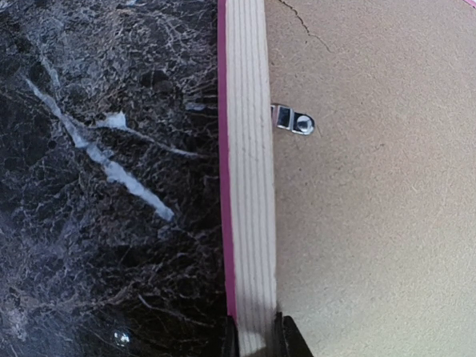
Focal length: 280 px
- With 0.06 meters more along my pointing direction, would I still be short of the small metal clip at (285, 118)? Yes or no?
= No
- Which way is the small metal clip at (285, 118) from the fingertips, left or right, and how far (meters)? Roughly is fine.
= 0.01 to the right
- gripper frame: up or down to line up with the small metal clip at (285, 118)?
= up
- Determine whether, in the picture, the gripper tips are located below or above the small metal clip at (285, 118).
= Below
